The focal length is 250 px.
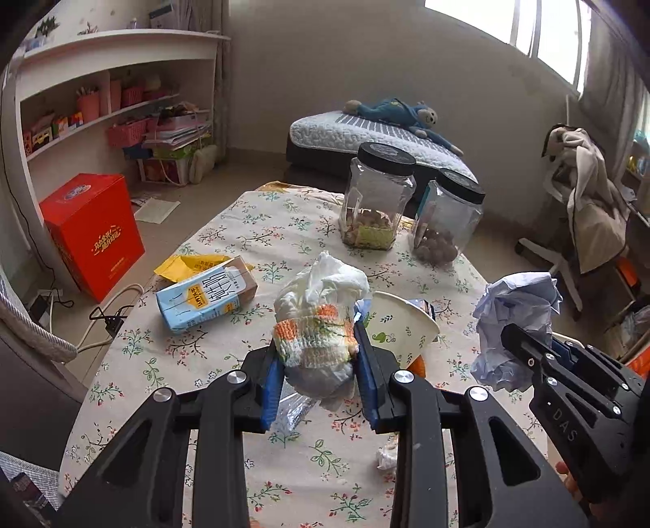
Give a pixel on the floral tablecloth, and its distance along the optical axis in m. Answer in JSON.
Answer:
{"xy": [252, 228], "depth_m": 0.425}

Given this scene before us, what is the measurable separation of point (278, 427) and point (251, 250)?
26.2 cm

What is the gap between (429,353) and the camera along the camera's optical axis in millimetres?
289

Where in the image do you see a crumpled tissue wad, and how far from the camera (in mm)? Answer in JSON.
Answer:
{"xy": [315, 325], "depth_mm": 94}

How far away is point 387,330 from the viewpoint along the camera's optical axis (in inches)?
8.92

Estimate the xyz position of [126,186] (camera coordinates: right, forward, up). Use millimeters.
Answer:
(-549, 524, 234)

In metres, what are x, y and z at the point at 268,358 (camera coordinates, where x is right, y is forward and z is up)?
(-0.020, 0.090, -0.034)

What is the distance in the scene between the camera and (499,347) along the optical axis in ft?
0.463

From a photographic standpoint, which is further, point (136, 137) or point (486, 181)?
point (486, 181)

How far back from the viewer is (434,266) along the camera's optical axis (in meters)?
0.419

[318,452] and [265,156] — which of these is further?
[265,156]

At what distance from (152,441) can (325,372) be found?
0.065 m

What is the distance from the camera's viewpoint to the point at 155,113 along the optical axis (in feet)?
2.644

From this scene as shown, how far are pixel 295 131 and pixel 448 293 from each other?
1.892ft

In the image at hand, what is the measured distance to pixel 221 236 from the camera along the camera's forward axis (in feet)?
1.303

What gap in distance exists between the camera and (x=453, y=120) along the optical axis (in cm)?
93.1

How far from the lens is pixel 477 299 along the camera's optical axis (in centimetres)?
37.6

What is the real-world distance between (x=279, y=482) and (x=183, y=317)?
0.197 metres

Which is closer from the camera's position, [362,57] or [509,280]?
[509,280]
